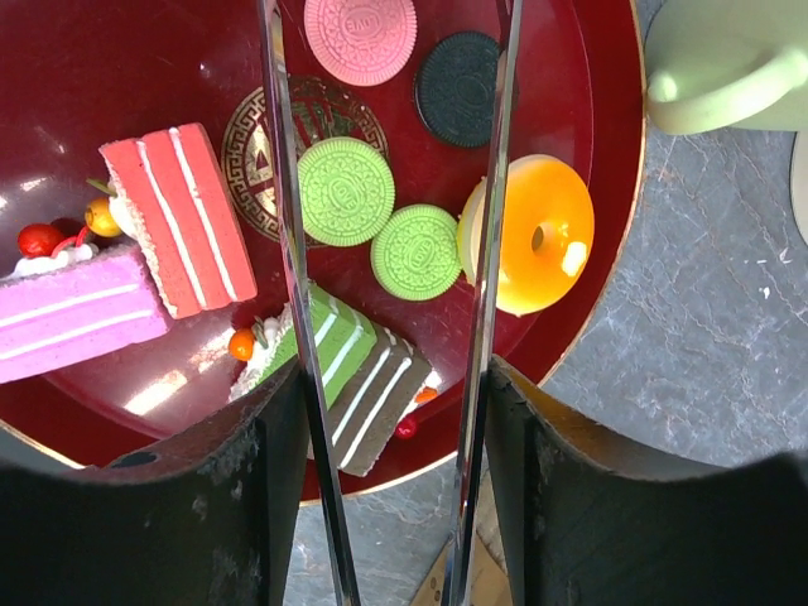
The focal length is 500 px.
Query: Tracing a straight line with your finger from the pink macaron toward the orange iced donut, do you move left or right? Answer in JSON.
Result: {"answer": "right"}
Query: Drag the orange iced donut horizontally toward the nearest side edge of the frame. Which of its sides is at the back, left or right? Answer in JSON.
Result: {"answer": "left"}
